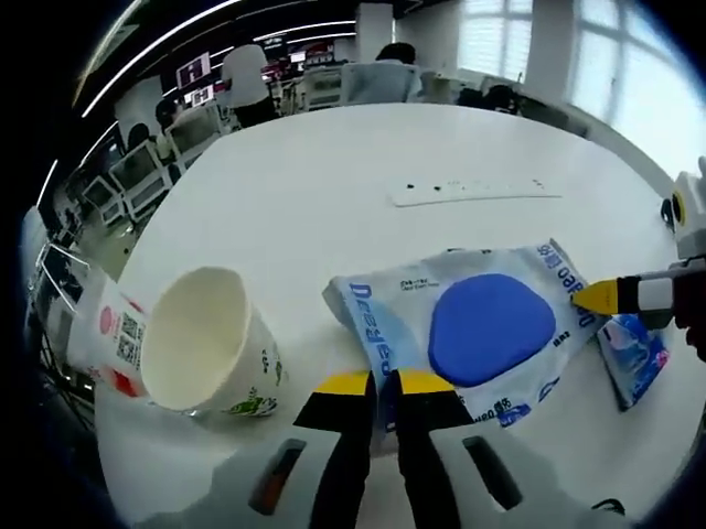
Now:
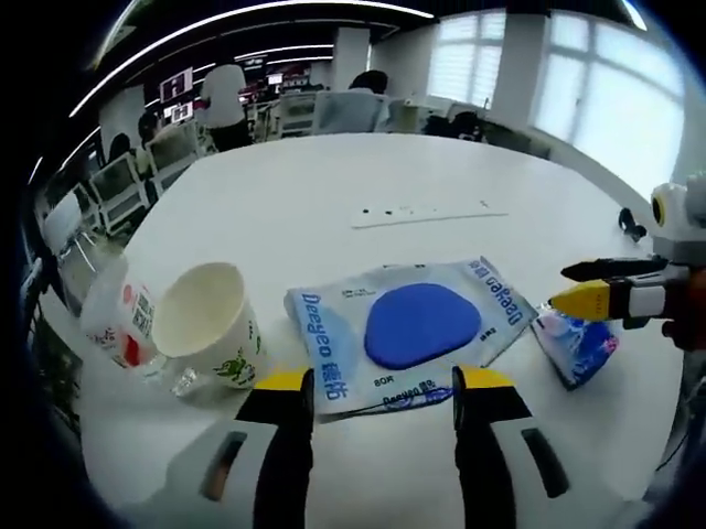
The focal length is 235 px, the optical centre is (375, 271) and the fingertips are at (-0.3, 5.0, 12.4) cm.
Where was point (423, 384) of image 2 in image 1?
[498, 404]
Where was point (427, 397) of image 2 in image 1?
[501, 419]
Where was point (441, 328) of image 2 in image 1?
[513, 332]
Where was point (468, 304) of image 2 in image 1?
[541, 301]
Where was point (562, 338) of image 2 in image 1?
[625, 353]
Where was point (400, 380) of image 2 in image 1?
[471, 401]
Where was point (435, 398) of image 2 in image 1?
[509, 420]
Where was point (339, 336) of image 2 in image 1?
[398, 343]
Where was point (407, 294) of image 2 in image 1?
[474, 287]
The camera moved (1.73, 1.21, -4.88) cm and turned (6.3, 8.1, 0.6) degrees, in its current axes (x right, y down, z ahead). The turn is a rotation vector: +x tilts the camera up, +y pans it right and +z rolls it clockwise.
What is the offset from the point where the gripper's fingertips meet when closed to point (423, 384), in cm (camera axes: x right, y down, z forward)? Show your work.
Same point in image 1: (498, 404)
Lens distortion: too large to triangulate
Depth by eye ~ 15.9 cm
Right of the camera ~ 3.6 cm
Down from the camera ~ 8.4 cm
From the fingertips = (right, down, depth) - fingertips = (3.6, 8.4, 15.9) - (-0.3, 5.0, 12.4) = (3.9, 3.4, 3.5) cm
Between the fingers? no
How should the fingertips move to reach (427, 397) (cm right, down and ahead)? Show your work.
Same point in image 1: (501, 419)
Lens distortion: too large to triangulate
Depth by eye ~ 15.3 cm
Right of the camera ~ 3.9 cm
Down from the camera ~ 9.3 cm
From the fingertips = (right, down, depth) - fingertips = (3.9, 9.3, 15.3) - (-0.3, 5.0, 12.4) = (4.2, 4.3, 2.9) cm
Between the fingers? no
